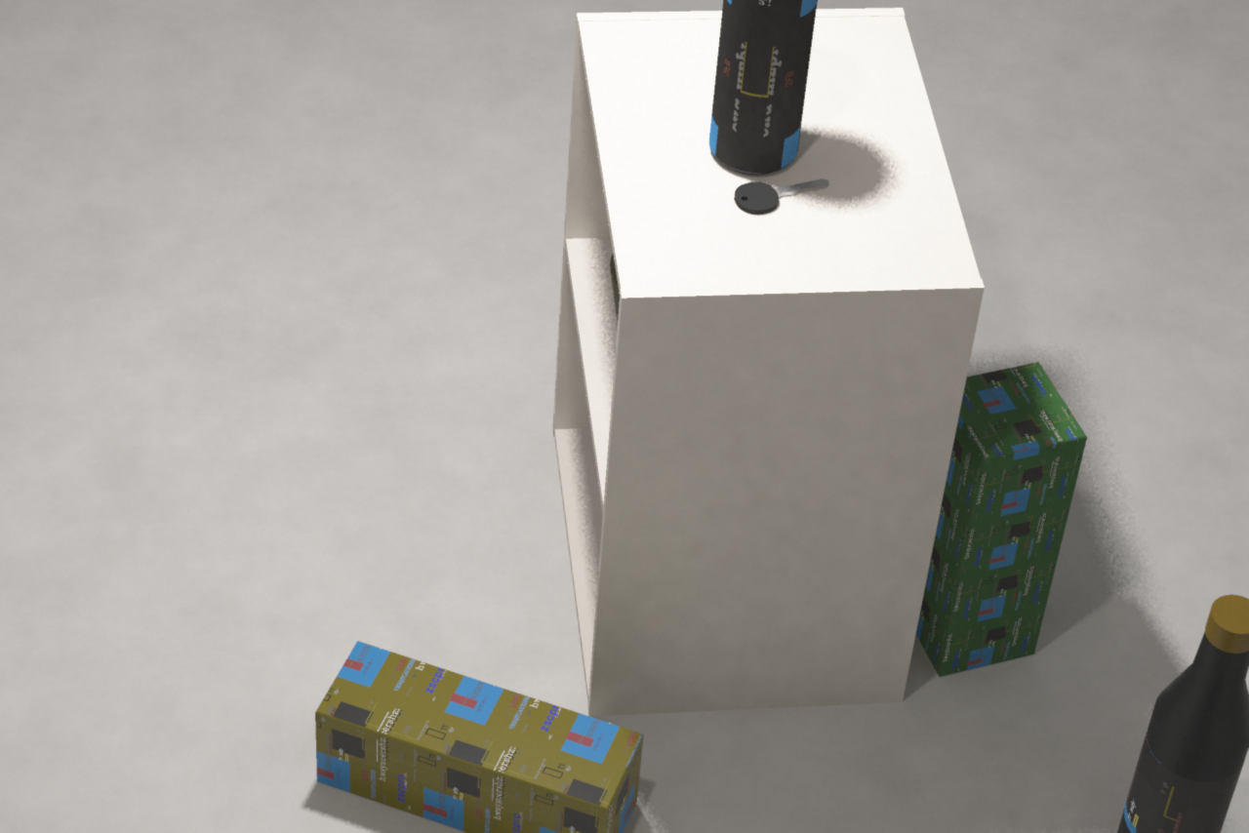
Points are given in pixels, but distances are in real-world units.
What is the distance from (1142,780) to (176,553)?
26.04 inches

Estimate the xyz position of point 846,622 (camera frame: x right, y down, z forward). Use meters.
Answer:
(0.141, 0.131, 1.815)

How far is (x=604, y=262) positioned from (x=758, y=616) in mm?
263

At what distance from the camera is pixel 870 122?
1.723 meters

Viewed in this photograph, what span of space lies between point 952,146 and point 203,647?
777 mm

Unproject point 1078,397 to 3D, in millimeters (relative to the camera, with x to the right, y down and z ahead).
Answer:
(333, -14, 2095)

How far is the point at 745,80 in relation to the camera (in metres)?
1.630

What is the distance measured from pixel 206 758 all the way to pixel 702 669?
32.0cm

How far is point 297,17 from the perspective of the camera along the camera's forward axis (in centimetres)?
236.7

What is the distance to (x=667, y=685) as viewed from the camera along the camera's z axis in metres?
1.839

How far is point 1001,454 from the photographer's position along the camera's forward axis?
5.751ft

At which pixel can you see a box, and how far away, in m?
(999, 520), 1.797 m

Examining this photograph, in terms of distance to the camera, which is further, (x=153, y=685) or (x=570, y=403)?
(x=570, y=403)

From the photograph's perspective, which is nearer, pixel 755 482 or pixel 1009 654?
pixel 755 482

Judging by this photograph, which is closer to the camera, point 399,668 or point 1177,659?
point 399,668

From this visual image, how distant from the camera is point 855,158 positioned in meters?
1.698

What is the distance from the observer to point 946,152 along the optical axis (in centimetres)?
229.0

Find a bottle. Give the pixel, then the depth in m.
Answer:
(1196,734), 1.677 m

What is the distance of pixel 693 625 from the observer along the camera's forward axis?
1801 mm
